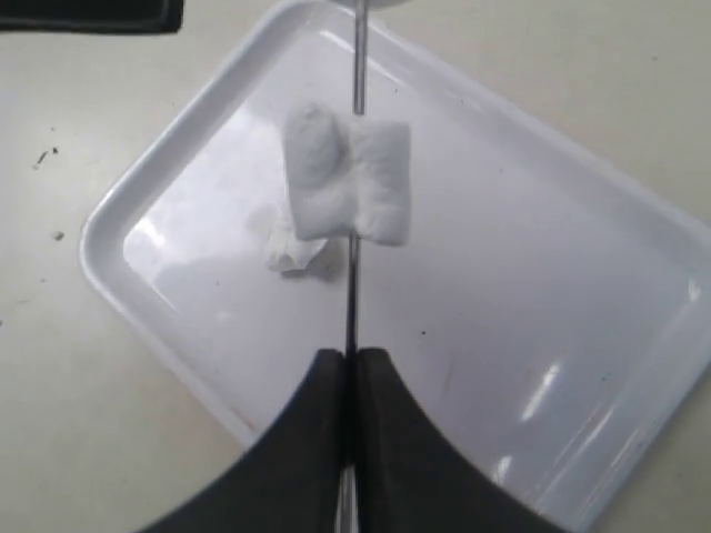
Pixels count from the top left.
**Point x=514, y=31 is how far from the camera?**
That's 276 millimetres.

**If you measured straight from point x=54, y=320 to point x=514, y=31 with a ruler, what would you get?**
Around 274 millimetres.

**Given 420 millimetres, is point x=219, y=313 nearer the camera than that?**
yes

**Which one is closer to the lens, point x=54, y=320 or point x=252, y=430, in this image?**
That's point x=252, y=430.

